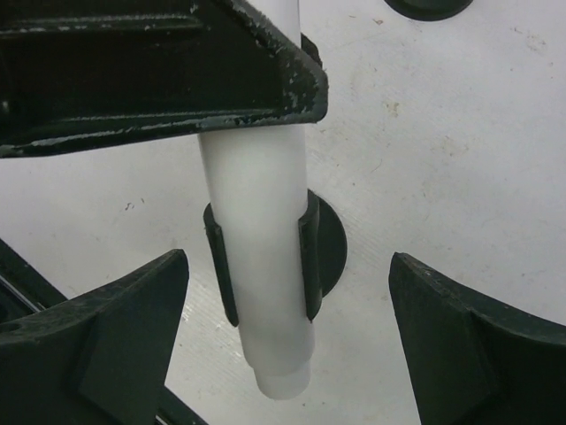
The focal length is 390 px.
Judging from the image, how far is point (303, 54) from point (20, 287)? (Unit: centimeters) about 42.3 centimeters
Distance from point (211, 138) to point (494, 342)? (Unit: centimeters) about 8.4 centimeters
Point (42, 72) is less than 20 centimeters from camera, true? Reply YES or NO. YES
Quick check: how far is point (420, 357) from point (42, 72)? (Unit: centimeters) about 12.3 centimeters
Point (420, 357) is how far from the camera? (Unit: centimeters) about 11.2 centimeters
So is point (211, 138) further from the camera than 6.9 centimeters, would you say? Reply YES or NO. YES
